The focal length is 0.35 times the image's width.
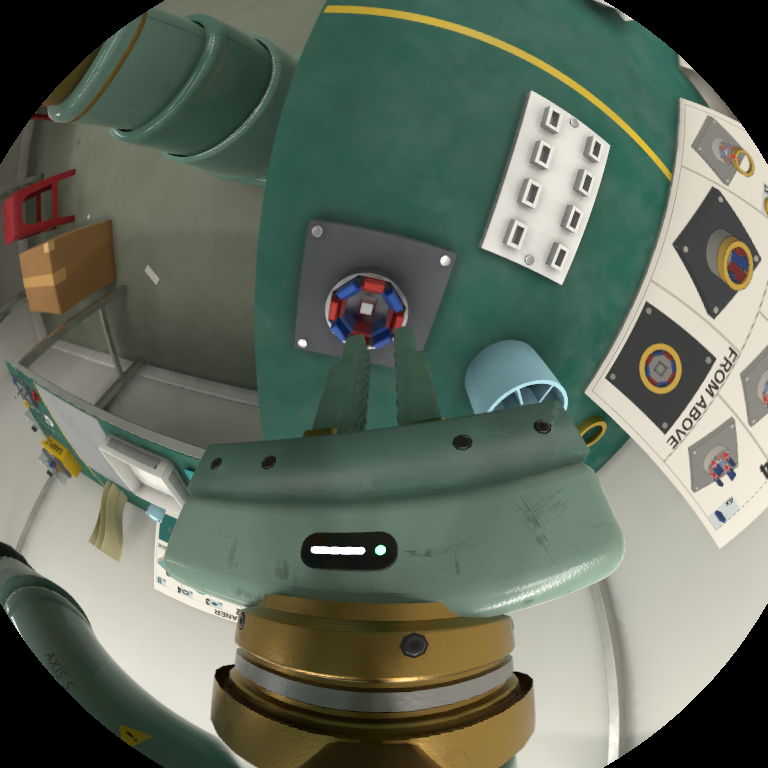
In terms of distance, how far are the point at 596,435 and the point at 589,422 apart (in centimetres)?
5.3

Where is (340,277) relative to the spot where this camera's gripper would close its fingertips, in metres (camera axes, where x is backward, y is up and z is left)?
(-0.032, 0.056, 0.031)

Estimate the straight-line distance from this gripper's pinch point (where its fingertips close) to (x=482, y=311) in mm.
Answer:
115

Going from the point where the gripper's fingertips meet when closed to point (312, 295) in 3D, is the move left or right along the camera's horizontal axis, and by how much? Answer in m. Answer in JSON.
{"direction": "left", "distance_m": 0.054}

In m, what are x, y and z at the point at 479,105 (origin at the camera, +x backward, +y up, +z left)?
(-0.108, 0.202, -0.069)

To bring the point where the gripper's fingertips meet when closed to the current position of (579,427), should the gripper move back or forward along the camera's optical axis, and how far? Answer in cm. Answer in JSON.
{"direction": "forward", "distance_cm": 15.3}

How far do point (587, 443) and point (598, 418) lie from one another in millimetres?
50

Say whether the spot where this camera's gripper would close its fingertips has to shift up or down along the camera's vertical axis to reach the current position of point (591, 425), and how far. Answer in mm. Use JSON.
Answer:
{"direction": "down", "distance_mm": 80}

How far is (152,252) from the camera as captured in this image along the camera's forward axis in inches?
31.72

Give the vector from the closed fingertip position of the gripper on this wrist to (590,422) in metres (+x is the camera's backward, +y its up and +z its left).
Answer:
(-0.141, -0.076, -0.289)

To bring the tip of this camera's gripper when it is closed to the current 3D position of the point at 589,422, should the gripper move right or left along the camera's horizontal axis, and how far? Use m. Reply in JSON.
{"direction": "right", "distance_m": 0.288}

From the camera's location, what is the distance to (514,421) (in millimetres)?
60

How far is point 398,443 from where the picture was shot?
6.3cm

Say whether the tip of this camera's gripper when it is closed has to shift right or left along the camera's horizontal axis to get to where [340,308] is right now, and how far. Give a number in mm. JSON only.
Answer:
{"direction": "left", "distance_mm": 29}

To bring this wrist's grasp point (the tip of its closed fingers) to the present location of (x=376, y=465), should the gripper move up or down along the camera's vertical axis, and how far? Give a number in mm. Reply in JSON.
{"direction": "down", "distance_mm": 40}

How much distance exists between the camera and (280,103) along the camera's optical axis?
0.855 ft

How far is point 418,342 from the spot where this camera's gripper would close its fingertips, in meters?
0.075

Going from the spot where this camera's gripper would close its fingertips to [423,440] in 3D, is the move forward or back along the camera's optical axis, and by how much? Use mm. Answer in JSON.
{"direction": "back", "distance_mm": 89}

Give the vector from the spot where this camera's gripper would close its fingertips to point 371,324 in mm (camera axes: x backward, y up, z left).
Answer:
(-53, 24, 9)
